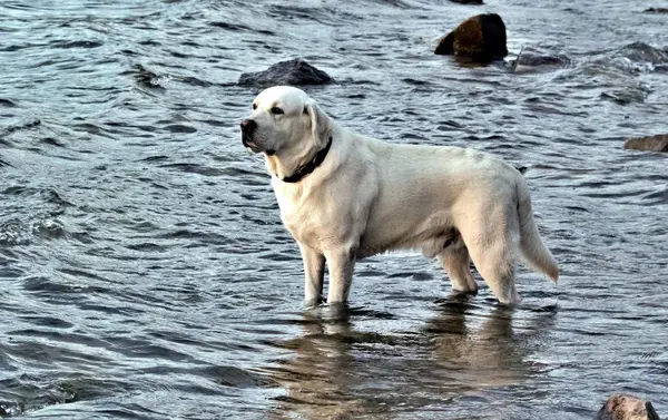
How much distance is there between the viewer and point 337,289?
9.15 metres

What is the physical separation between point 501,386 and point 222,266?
3536 mm

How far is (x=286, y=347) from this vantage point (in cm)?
853

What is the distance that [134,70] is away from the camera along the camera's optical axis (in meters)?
20.0

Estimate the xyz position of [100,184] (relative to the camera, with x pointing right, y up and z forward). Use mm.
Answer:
(-2228, 245, 13312)

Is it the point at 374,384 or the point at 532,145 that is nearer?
the point at 374,384

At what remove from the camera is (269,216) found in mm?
12359

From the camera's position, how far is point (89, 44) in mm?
22266

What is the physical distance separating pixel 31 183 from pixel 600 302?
19.5 feet

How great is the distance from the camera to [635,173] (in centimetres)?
1423

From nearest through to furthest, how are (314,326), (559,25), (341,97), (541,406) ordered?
1. (541,406)
2. (314,326)
3. (341,97)
4. (559,25)

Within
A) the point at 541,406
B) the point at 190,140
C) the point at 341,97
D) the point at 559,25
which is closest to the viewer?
the point at 541,406

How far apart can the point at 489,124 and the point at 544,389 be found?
9641 mm

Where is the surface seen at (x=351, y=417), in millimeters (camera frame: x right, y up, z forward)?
(86, -1037, 6980)

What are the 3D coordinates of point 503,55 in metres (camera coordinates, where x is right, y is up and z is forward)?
(2.76, 2.51, 22.64)

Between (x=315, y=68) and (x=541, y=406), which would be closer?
(x=541, y=406)

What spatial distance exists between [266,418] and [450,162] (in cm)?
284

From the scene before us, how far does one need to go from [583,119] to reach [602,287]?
25.3ft

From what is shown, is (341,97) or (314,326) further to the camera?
(341,97)

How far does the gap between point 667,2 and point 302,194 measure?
80.3 ft

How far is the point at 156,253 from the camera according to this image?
1097 centimetres

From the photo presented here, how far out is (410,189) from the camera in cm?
914

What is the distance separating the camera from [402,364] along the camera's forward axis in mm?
8156
